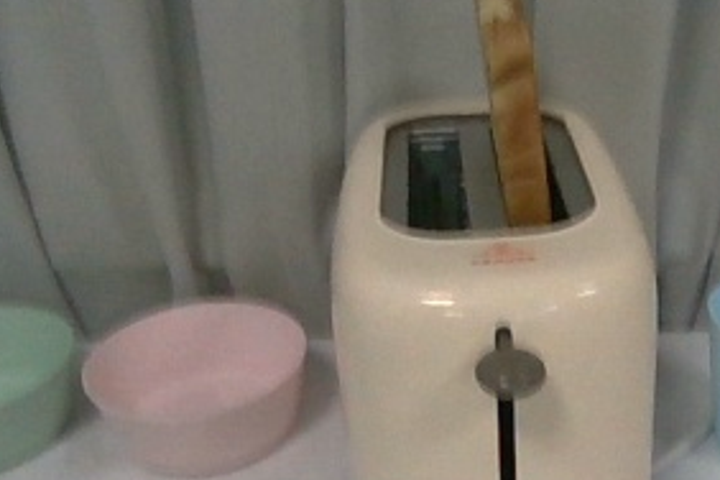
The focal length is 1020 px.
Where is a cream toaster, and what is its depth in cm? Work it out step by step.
Position in the image: (491, 340)
Opposite edges: (338, 353), (654, 353)
Size in pixels = 654 − 338 = 316 px
Physical size ≈ 12.0 cm
Distance = focal length × physical size / size in pixels = 1020 × 12.0 / 316 = 38.7 cm
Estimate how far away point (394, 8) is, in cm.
52.0
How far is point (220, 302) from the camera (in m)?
0.596
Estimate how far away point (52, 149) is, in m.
0.559
